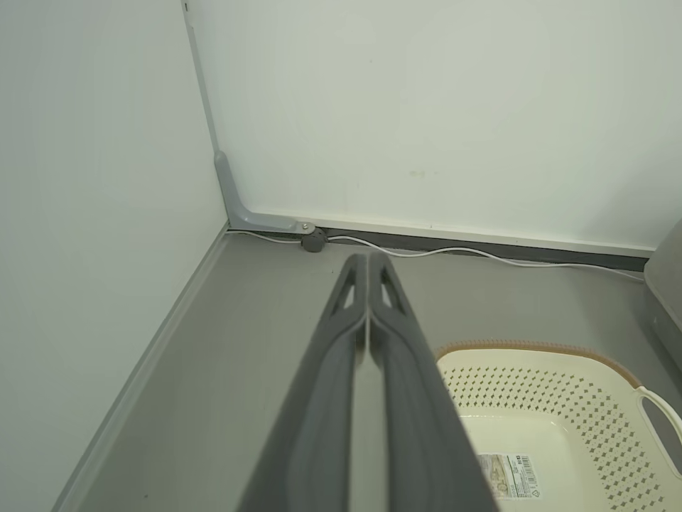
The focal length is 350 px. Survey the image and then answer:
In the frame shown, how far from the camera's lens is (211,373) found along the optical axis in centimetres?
53.4

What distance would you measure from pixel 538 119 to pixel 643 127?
18.3 cm

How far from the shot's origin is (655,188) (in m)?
0.609

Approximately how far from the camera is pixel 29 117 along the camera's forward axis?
29.3 centimetres

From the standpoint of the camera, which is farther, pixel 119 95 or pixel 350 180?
pixel 350 180

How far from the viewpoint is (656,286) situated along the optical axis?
1.795ft

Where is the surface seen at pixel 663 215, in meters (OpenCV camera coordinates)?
(0.642, -0.081, 0.639)

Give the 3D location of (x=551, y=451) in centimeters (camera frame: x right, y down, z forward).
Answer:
(28.8, 26.7, 45.8)

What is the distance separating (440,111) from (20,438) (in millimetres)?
672

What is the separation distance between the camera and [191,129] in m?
0.556

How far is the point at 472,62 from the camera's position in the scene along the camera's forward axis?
0.523 metres

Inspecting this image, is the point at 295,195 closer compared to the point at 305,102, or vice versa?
the point at 305,102

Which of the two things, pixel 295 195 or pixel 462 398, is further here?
pixel 295 195

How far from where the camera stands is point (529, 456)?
454mm

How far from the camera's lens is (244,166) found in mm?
684

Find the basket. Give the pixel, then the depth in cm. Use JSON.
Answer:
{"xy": [561, 427], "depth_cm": 47.4}

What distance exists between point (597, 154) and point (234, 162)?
26.62 inches

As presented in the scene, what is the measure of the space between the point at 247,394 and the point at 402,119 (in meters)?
0.510
